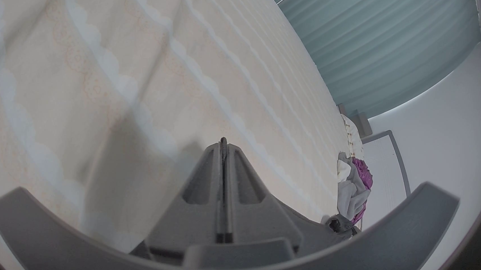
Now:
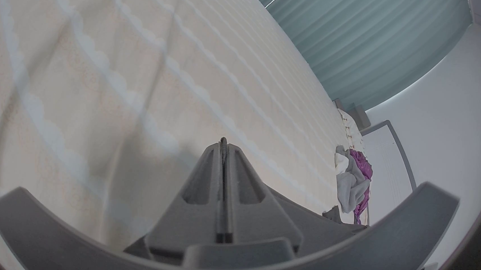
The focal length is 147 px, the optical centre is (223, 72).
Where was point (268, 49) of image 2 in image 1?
[279, 45]
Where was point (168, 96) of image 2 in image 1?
[169, 86]
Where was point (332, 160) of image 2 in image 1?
[335, 168]
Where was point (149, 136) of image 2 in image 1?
[142, 134]
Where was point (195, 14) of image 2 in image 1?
out of view
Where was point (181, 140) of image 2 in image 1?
[182, 141]
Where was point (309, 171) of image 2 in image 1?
[313, 178]
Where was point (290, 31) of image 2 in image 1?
[300, 30]
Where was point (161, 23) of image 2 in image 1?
[169, 2]
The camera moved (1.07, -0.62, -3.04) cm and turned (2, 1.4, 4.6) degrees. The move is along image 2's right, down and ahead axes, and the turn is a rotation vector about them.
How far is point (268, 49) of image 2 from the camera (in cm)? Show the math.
Match in image 1: (279, 45)
Lens distortion: small
With the camera's turn undone = (279, 45) rotated by (-2, -1.4, -4.6) degrees = (272, 46)
Disparity in x = 272 - 268 = 4 px, too small to triangulate
Depth: about 50.7 cm
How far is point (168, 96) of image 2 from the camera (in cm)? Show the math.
Match in image 1: (169, 86)
Lens distortion: small
With the camera's turn undone = (169, 86) rotated by (-2, -1.4, -4.6) degrees = (166, 96)
Disparity in x = 166 - 168 = -2 px, too small to triangulate
Depth: about 16.0 cm
